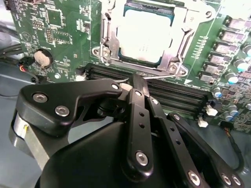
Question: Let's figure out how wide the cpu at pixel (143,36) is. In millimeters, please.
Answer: Approx. 49 mm

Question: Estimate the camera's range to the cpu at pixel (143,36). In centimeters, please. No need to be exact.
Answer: Approx. 14 cm

